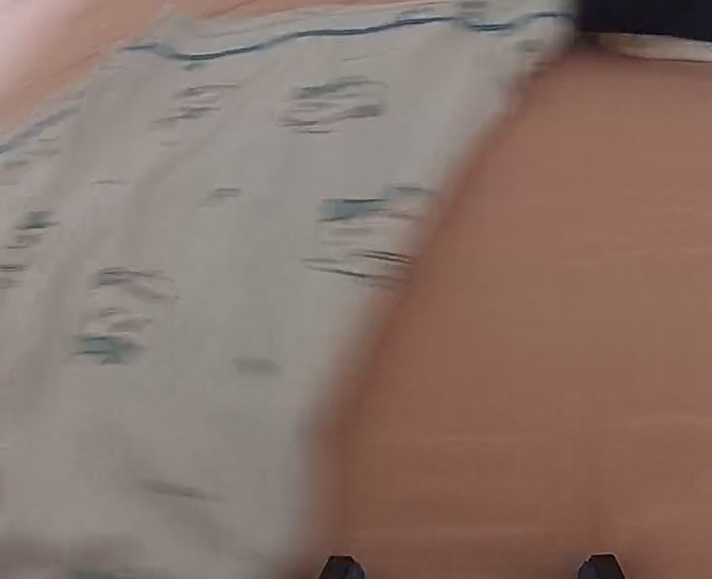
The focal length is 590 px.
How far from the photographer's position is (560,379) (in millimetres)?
132

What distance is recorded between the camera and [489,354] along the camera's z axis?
14.3cm

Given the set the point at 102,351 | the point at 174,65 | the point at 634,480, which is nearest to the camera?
the point at 634,480

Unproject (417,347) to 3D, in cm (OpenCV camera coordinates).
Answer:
(1.6, 1.5, 15.1)

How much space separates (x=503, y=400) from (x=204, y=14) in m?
0.360

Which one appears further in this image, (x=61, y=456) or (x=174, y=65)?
(x=174, y=65)

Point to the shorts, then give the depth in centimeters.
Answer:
(98, 288), 20.2 centimeters

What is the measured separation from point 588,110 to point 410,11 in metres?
0.123

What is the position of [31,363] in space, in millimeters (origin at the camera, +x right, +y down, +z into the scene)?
(-120, 20, 191)

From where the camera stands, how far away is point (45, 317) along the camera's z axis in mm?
204

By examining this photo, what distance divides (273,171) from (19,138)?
269mm

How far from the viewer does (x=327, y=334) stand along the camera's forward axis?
16.1cm

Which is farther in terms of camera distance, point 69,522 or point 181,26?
point 181,26

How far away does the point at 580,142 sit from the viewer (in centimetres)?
18.2

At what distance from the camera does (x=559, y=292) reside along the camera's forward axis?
14.8 cm

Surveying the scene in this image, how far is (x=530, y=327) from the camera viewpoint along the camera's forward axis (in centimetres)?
14.4

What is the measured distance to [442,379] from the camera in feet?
0.468

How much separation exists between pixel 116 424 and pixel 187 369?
27 mm
